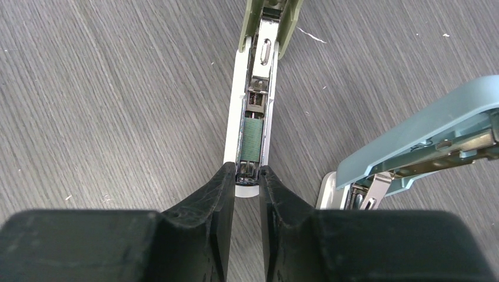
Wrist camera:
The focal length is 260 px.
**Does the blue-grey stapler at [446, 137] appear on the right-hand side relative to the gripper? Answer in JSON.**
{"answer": true}

